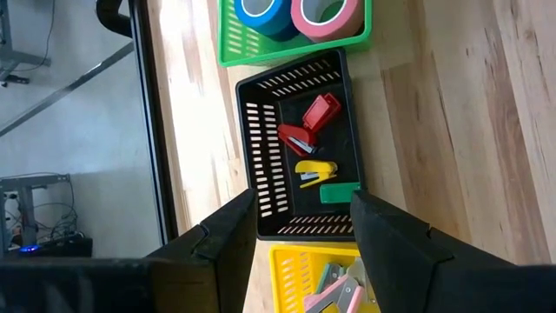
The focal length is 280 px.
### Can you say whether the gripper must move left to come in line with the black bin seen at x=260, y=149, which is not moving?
Yes

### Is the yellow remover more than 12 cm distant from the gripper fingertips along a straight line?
Yes

